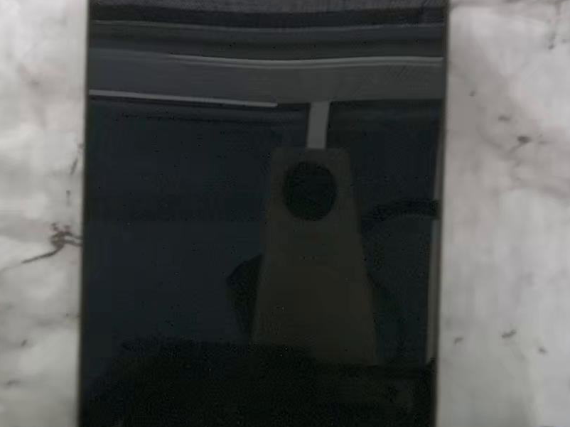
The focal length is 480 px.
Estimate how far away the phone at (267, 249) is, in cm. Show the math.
Actual span ~ 7.2 cm
Edge pixels: (81, 244), (439, 254)
Span in the image = sqrt((439 - 81)**2 + (254 - 244)**2) = 358 px
Depth = focal length * actual span / span in the image = 480 * 7.2 / 358 = 9.7 cm
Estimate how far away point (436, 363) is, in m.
0.09
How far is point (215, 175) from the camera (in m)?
0.10
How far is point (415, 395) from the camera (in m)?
0.09
